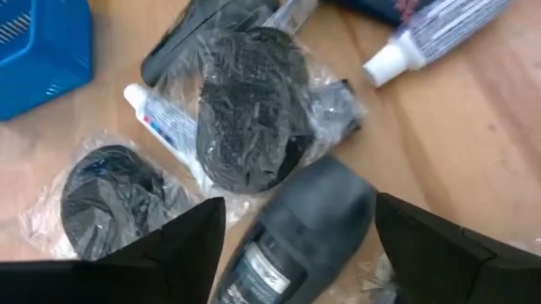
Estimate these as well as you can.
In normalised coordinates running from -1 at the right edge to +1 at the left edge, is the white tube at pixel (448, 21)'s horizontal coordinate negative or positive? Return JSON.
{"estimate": "negative"}
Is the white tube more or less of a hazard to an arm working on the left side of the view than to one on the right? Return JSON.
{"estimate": "less"}
